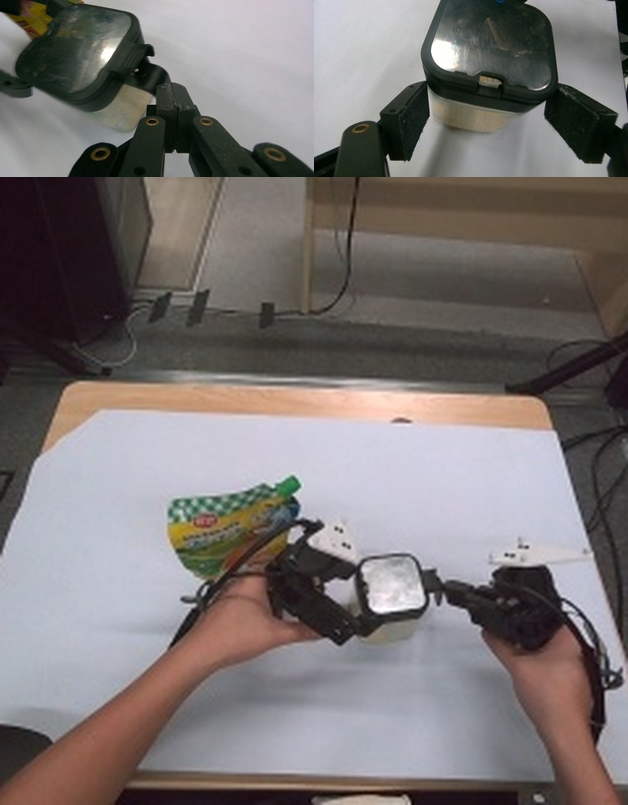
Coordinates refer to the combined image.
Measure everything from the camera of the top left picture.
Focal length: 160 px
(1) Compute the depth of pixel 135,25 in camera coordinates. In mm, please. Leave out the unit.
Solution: 110
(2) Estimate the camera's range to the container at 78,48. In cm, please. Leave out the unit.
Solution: 10.8
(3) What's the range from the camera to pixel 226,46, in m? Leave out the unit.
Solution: 0.189
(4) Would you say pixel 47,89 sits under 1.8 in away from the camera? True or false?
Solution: false
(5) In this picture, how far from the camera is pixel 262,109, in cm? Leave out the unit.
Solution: 14.8
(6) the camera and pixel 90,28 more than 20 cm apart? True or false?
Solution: false
